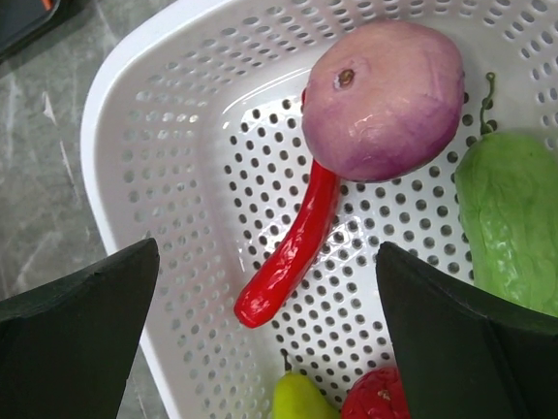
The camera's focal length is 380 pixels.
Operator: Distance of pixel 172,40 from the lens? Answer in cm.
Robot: 16.1 centimetres.
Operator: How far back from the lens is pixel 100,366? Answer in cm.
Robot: 10.4 centimetres.
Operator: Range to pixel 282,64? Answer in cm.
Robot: 22.1 centimetres.
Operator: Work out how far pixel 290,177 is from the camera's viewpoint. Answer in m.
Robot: 0.247 metres.
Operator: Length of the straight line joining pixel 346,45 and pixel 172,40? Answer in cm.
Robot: 7.6 centimetres.
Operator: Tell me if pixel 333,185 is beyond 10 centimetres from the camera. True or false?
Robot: True.
